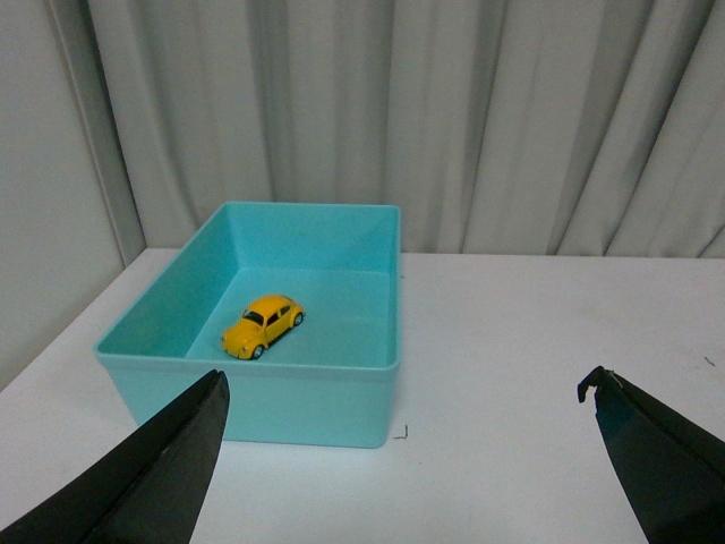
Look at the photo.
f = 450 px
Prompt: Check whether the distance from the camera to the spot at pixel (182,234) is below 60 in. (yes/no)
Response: yes

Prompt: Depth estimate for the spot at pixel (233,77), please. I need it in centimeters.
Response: 54.2 cm

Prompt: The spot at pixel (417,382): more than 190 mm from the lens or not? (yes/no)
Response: yes

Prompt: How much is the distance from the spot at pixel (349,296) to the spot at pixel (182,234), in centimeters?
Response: 27.1 cm

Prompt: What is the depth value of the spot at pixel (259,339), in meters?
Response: 0.465 m

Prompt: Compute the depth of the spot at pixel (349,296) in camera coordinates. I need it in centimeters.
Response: 59.5 cm

